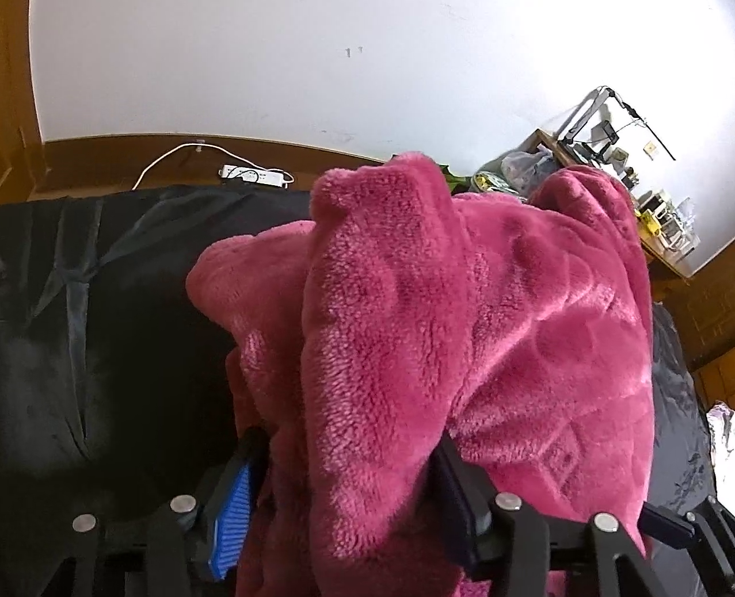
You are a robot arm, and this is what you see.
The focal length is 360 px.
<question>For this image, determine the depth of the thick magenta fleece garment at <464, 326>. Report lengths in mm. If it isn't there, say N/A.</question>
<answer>96 mm</answer>
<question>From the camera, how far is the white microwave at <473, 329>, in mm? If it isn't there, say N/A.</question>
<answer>N/A</answer>
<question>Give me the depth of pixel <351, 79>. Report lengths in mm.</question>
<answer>1069 mm</answer>
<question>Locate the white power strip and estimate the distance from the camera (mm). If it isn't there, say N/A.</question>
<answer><254, 175>, 1217 mm</answer>
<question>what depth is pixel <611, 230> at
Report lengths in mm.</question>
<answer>158 mm</answer>
